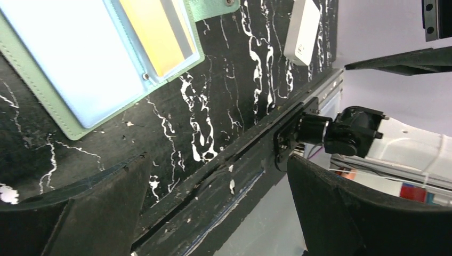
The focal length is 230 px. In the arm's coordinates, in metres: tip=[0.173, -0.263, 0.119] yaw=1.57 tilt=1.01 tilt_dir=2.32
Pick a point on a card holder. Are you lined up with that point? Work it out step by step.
Card holder: at (87, 58)
Where the gripper would land, going straight down: (132, 129)
Error right in the picture ~ -0.035 m
Error up in the picture ~ 0.063 m
Picture right, in the arm's axes = (cos(yaw), sin(yaw)) = (cos(1.57), sin(1.57)) = (0.001, 1.000)
Picture up, in the arm's axes = (-sin(yaw), cos(yaw)) = (-1.000, 0.001)
Move = error right * picture right + error up * picture up = -0.035 * (0.001, 1.000) + 0.063 * (-1.000, 0.001) = (-0.063, -0.035) m
Goal = tip + move = (0.173, -0.263) + (-0.063, -0.035) = (0.110, -0.298) m
Length of the move = sqrt((-0.063)**2 + (-0.035)**2) = 0.072 m
Lined up (within 0.02 m)? 0.072 >= 0.02, so no
